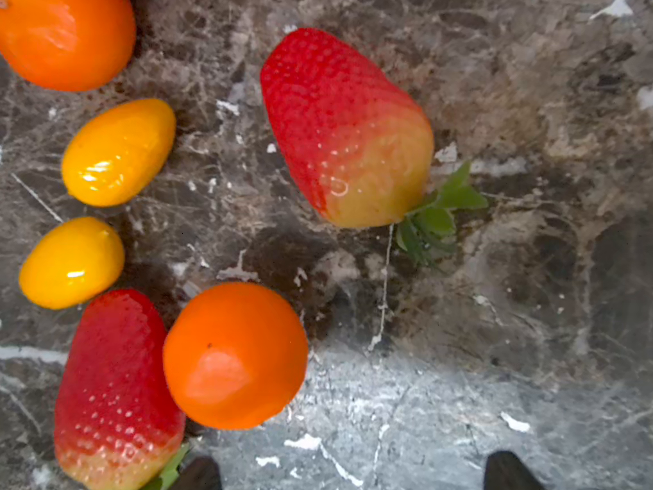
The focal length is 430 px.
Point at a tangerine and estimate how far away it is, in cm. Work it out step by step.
Position in the image: (237, 342)
Endpoints: (163, 355), (307, 355)
Size in pixels = 307 − 163 = 144 px
Real size ≈ 4.1 cm
Depth = focal length × real size / size in pixels = 430 × 4.1 / 144 = 12.2 cm
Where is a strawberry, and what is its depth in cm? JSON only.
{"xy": [118, 436], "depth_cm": 13.1}
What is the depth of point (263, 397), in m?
0.12
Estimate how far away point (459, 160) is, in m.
0.14
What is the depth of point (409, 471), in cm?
15.1
